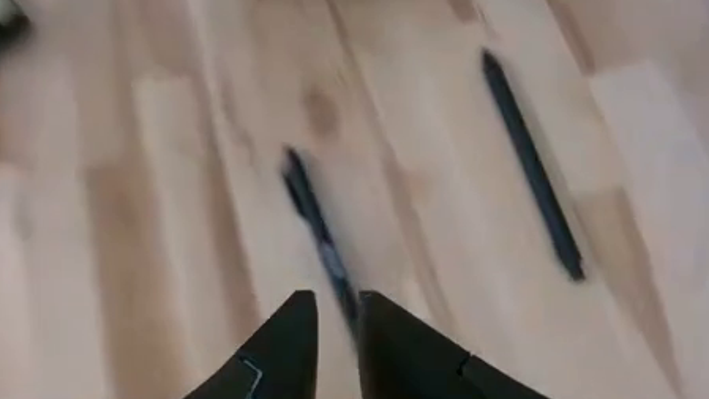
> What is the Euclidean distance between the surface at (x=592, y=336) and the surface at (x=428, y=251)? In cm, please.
9
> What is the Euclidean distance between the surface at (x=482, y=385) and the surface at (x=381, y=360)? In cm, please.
2
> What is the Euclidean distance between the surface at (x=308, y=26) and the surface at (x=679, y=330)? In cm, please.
27
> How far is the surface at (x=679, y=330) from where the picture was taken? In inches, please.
11
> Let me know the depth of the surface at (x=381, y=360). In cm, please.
8
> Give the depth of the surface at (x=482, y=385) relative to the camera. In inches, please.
3
